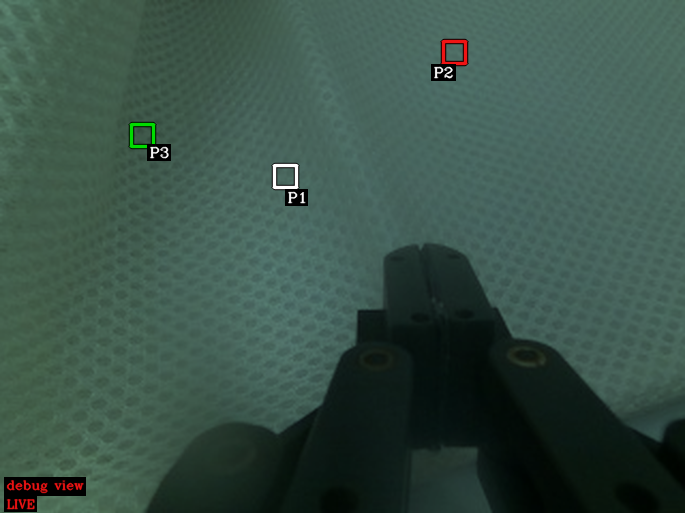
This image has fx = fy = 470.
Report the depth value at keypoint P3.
151 mm
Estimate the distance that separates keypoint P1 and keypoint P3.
47 mm
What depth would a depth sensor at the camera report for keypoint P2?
182 mm
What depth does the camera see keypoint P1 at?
148 mm
